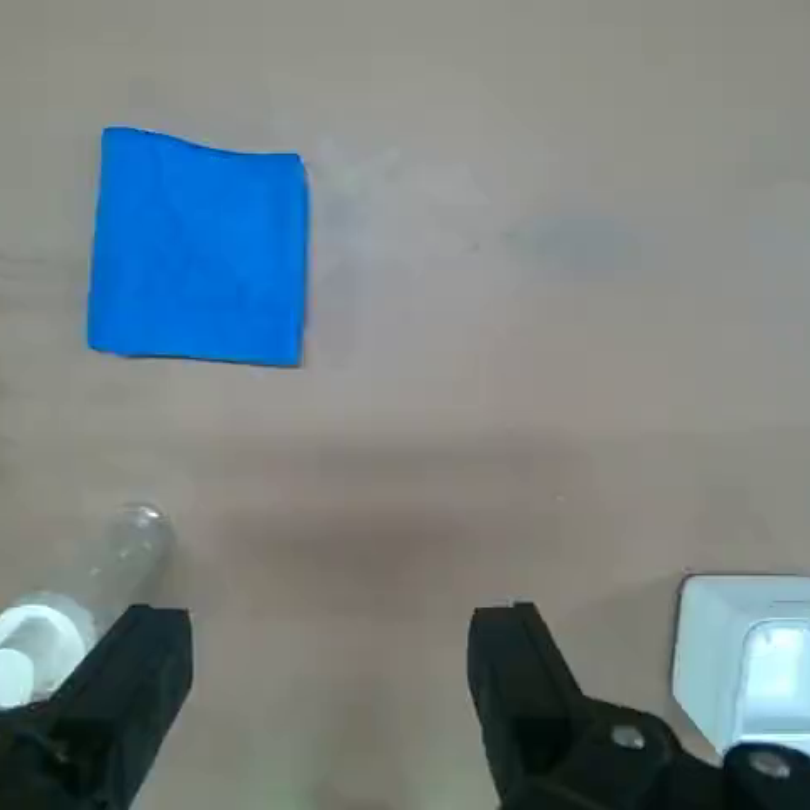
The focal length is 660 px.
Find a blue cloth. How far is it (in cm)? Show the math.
Location: (199, 228)
Edge pixels: (95, 239), (305, 256)
Size in the image = √((305 − 95)² + (256 − 239)²) = 211 px
Real size ≈ 17.9 cm
Distance = focal length × real size / size in the image = 660 × 17.9 / 211 = 56.0 cm
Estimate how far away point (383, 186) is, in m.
0.594
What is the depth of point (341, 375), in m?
0.618
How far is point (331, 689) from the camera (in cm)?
66.4
